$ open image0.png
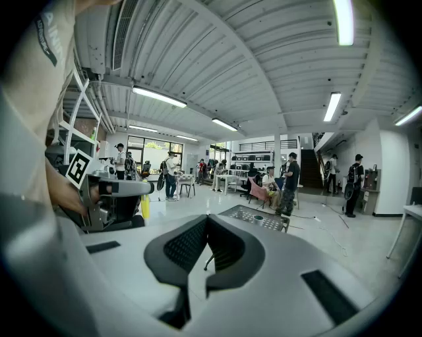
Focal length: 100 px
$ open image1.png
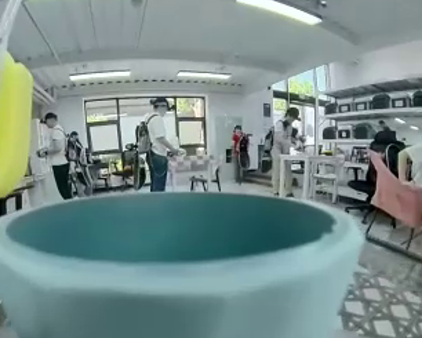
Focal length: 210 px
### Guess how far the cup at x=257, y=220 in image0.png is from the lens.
About 0.63 meters.

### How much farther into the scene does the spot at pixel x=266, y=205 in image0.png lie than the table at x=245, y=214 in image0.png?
About 1.76 meters.

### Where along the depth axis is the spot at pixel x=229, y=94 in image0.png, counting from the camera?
About 2.07 meters.

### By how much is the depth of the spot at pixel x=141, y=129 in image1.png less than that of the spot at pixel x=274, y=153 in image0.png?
1.09 meters.

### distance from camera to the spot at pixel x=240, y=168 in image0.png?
About 4.44 meters.

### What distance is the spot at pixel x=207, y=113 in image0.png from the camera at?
About 2.91 meters.

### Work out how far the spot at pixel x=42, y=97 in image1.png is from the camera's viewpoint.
About 3.89 meters.

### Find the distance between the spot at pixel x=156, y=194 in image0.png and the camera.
About 3.12 meters.

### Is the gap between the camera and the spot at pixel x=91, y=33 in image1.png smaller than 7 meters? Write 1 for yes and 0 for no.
1

